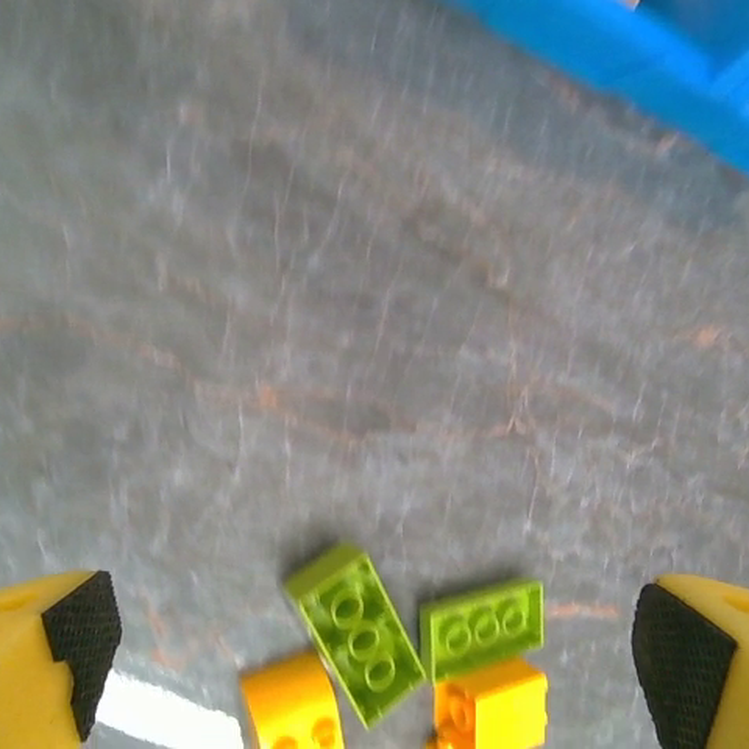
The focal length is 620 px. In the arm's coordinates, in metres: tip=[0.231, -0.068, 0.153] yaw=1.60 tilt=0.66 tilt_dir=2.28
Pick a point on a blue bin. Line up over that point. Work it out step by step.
Blue bin: pixel (696, 63)
Spot straight below the gripper: (171, 456)
Offset right in the image ≈ 0.209 m
Offset up in the image ≈ 0.155 m
Image right, in the arm's axes = (cos(yaw), sin(yaw)) = (cos(1.60), sin(1.60)) = (-0.029, 1.000)
Image up, in the arm's axes = (-sin(yaw), cos(yaw)) = (-1.000, -0.029)
Move = offset right × image right + offset up × image up = 0.209 × (-0.029, 1.000) + 0.155 × (-1.000, -0.029) = (-0.161, 0.205) m
Goal = tip + move = (0.231, -0.068) + (-0.161, 0.205) = (0.070, 0.137) m
Distance to move = √((-0.161)² + 0.205²) = 0.261 m
Lined up to begin with (within 0.02 m)? 0.261 ≥ 0.02, so no
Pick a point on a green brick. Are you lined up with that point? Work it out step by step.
Green brick: pixel (339, 596)
Spot straight below the gripper: (171, 456)
Offset right in the image ≈ 0.056 m
Offset up in the image ≈ -0.057 m
Image right, in the arm's axes = (cos(yaw), sin(yaw)) = (cos(1.60), sin(1.60)) = (-0.029, 1.000)
Image up, in the arm's axes = (-sin(yaw), cos(yaw)) = (-1.000, -0.029)
Move = offset right × image right + offset up × image up = 0.056 × (-0.029, 1.000) + (-0.057) × (-1.000, -0.029) = (0.055, 0.058) m
Goal = tip + move = (0.231, -0.068) + (0.055, 0.058) = (0.286, -0.010) m
Distance to move = √(0.055² + 0.058²) = 0.080 m
Lined up (within 0.02 m)? 0.080 ≥ 0.02, so no
